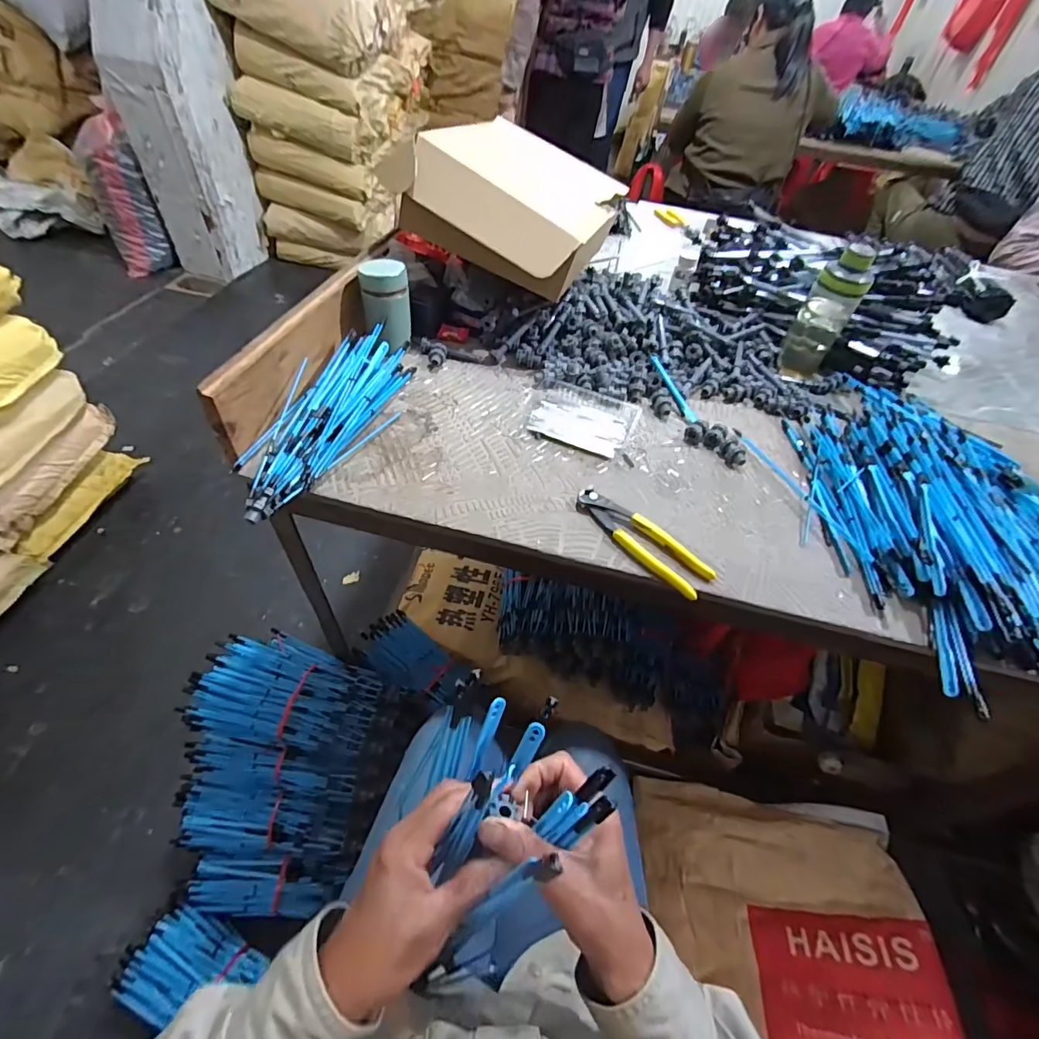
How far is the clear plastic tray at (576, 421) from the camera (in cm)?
66.0
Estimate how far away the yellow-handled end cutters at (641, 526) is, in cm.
52.8
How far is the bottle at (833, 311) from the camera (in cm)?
72.0
